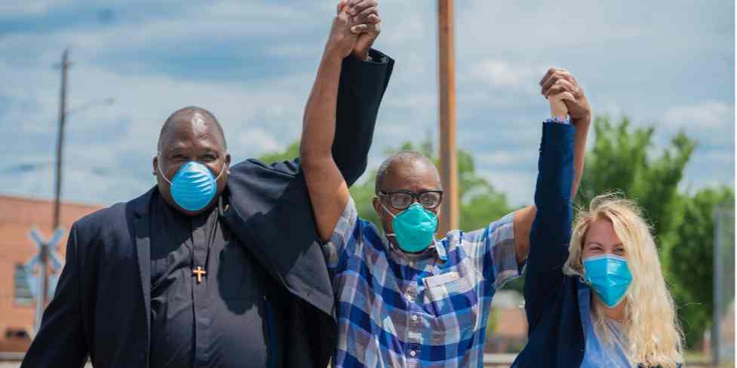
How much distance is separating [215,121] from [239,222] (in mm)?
413

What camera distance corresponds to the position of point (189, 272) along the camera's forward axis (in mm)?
3740

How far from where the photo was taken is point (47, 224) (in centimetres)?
4153

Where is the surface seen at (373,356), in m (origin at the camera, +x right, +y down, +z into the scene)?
(0.02, 0.63, 3.75)

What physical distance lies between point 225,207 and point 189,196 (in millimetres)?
235

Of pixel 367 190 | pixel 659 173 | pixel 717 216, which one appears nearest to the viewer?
pixel 717 216

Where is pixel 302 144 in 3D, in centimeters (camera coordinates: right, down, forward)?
(-25, -15, 389)

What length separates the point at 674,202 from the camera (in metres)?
33.9

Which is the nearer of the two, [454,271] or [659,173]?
[454,271]

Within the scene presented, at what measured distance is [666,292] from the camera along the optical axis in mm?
3785

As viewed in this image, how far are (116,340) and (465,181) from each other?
213 feet

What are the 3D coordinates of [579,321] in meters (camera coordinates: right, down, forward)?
(0.76, 0.50, 3.70)

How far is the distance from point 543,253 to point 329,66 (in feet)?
3.42

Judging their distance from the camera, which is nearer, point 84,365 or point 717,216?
point 84,365

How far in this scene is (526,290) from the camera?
377cm

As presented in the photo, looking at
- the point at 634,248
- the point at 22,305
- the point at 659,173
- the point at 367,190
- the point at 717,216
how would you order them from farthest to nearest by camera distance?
the point at 367,190
the point at 22,305
the point at 659,173
the point at 717,216
the point at 634,248

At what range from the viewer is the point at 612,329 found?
3.71 m

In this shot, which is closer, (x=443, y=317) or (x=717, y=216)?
(x=443, y=317)

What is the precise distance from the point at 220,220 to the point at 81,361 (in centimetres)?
75

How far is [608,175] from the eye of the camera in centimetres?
3497

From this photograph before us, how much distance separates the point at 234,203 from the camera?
152 inches

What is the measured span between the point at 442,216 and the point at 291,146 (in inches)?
1625

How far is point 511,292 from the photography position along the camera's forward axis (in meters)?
59.8
